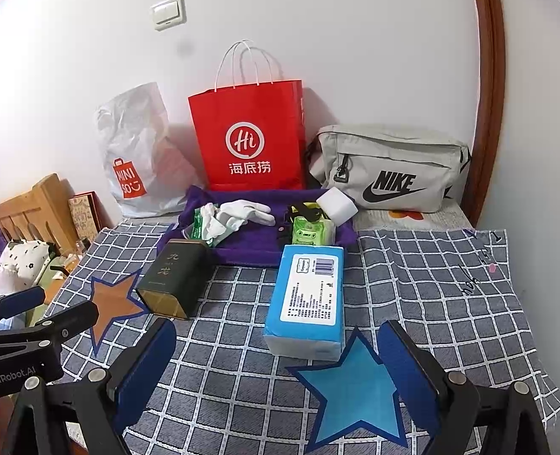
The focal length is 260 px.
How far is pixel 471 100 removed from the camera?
48.9 cm

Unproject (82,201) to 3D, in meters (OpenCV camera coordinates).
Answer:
(-0.758, -0.116, 0.791)

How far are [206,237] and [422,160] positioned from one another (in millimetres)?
473

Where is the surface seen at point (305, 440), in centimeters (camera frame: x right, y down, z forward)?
(2.8, 22.4, 20.7)

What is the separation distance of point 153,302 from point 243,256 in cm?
16.3

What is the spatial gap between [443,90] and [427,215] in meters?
0.332

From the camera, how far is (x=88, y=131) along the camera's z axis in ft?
2.182

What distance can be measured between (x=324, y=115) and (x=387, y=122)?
160mm

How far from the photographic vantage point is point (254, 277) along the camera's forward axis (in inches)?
16.57

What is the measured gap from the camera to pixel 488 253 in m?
0.399

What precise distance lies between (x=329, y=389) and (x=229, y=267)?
26.8cm

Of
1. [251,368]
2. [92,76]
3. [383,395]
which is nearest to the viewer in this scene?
[383,395]

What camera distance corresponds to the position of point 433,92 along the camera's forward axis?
19.98 inches

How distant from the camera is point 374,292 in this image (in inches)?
14.44

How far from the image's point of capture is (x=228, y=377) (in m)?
0.278

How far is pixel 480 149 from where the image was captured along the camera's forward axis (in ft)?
1.744

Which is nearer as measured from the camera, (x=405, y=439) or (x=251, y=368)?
(x=405, y=439)

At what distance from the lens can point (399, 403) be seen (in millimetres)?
222

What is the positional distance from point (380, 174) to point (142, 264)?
20.47 inches

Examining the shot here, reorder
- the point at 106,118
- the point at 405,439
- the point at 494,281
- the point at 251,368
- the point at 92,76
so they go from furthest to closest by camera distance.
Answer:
the point at 92,76 → the point at 106,118 → the point at 494,281 → the point at 251,368 → the point at 405,439

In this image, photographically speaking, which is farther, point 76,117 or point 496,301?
point 76,117

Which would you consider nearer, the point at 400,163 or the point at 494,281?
the point at 494,281

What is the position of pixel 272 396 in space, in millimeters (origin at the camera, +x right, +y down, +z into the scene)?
(-9, 194, 255)
